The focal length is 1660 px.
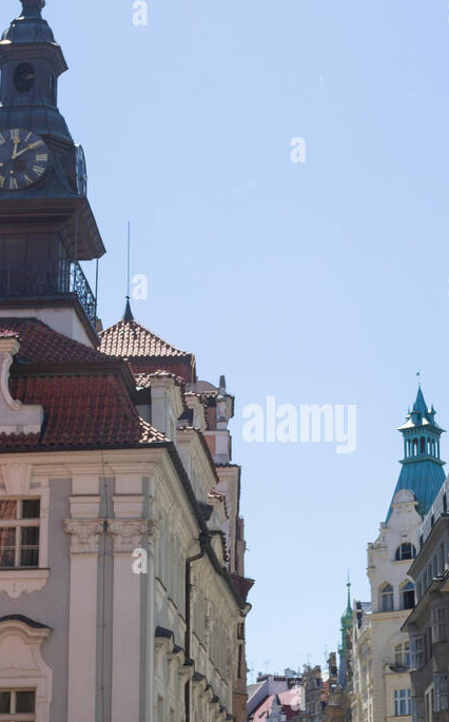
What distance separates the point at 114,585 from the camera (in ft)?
116

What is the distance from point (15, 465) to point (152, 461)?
3100 millimetres

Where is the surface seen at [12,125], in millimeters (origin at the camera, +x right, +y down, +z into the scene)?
(-5881, -6498, 46927)

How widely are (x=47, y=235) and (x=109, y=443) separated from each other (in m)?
10.1

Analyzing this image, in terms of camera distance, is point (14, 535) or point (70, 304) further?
point (70, 304)

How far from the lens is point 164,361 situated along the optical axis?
177 feet

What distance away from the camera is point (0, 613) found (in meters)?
35.7

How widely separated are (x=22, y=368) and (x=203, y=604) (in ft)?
49.5

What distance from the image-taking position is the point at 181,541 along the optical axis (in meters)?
44.2

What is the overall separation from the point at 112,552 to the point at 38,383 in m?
4.70

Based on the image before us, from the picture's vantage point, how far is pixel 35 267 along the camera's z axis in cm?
4461

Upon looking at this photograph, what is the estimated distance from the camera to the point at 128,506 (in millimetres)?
36187

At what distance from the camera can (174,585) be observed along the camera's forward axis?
4181cm

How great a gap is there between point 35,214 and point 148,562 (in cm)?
1251

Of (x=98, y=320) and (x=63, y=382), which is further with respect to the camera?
(x=98, y=320)

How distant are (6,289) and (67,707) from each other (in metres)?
13.6

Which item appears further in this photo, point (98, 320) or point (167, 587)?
point (98, 320)

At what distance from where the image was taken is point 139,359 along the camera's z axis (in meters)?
53.3

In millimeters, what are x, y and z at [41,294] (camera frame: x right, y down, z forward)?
(-4777, -1721, 43885)

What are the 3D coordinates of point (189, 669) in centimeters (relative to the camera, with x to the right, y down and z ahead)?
(-94, 810, 4320)

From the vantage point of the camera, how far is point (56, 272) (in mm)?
44508
